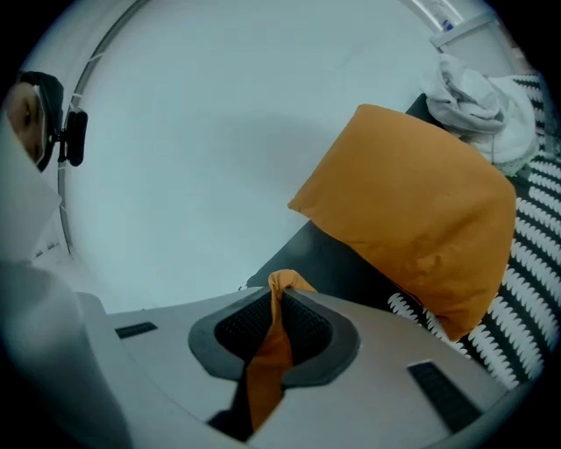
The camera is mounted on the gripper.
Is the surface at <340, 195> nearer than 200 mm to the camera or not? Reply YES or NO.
NO
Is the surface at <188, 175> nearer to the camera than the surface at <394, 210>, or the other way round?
the surface at <394, 210>
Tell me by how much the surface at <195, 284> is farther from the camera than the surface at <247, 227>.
roughly 96 mm
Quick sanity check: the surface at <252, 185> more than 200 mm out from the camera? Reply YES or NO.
YES
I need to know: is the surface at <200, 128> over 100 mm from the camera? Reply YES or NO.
YES
